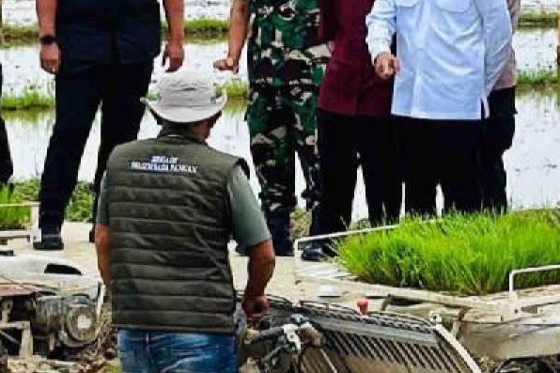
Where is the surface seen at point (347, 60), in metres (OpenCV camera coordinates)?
(0.31, -0.58, 15.18)

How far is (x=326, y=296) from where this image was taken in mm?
11649

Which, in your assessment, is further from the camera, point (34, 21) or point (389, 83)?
point (34, 21)

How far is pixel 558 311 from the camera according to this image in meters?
11.9

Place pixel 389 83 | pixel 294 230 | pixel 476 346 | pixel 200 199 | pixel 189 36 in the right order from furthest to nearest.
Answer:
pixel 189 36, pixel 294 230, pixel 389 83, pixel 476 346, pixel 200 199

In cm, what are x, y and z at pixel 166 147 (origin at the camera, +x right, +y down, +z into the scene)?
(-32, -11, 944)

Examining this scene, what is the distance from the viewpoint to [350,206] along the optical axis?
51.6ft

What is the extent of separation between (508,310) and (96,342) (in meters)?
3.42

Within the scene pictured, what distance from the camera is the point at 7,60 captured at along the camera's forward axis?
35.4 m

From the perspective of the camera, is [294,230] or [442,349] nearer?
[442,349]

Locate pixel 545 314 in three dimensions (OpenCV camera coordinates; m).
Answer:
(0.93, 0.45, 11.57)

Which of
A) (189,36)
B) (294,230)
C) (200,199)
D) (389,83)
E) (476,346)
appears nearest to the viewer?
(200,199)

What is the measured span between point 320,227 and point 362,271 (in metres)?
4.31

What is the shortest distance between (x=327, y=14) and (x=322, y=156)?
2.20 ft

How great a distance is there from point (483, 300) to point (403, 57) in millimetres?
3589

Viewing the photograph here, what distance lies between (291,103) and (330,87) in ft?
3.65

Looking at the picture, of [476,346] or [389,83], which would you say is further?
[389,83]

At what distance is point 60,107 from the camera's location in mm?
16394

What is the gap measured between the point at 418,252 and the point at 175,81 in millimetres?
1953

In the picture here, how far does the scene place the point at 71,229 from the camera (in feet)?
58.0

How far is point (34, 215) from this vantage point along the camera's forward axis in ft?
46.5

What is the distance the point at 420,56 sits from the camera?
46.0 feet

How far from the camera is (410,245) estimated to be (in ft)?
37.1
